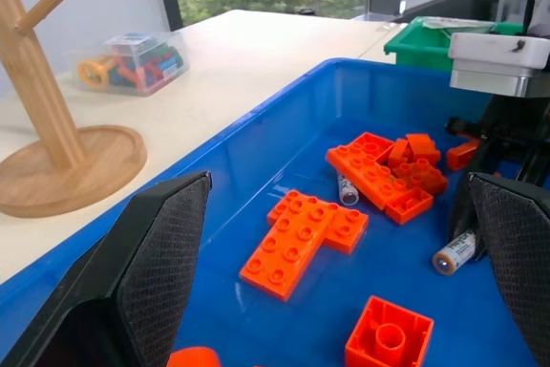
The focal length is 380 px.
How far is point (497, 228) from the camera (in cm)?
8.7
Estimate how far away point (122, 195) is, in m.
0.303
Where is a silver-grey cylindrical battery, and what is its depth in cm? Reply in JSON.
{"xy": [449, 259], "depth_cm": 20.5}
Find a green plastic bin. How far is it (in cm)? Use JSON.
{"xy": [421, 55], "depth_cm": 33.5}
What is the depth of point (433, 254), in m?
0.224
